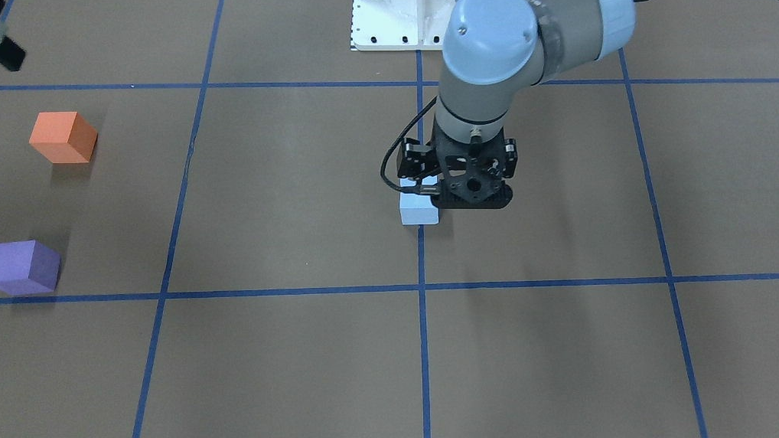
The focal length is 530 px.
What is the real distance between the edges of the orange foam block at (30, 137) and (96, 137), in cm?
8.9
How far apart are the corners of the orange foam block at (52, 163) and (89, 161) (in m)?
0.053
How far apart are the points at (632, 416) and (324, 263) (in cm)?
52.1
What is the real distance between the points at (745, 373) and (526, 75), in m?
0.618
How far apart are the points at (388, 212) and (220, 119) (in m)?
0.351
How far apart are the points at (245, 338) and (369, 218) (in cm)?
26.4
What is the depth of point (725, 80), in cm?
103.3
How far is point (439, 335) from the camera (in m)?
0.805
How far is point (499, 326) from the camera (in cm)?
81.4
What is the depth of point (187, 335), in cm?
78.6
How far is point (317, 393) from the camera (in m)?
0.761
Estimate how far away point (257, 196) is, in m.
0.886
